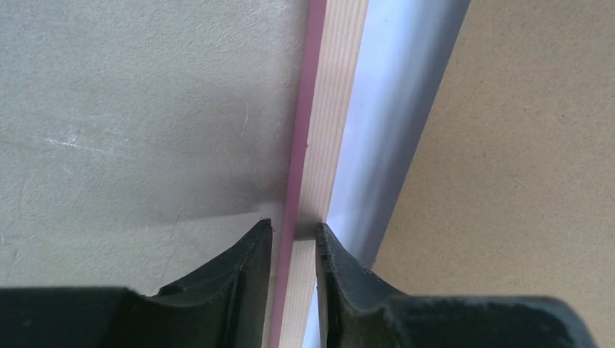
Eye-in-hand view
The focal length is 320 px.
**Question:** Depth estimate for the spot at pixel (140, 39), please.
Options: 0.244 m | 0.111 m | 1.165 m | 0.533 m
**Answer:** 0.111 m

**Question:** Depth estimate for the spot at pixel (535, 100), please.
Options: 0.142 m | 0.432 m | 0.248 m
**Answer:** 0.142 m

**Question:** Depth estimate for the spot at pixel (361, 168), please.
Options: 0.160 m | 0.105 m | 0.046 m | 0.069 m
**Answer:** 0.160 m

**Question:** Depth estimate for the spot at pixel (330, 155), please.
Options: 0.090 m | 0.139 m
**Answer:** 0.139 m

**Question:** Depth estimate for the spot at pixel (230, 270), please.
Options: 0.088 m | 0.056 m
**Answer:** 0.088 m

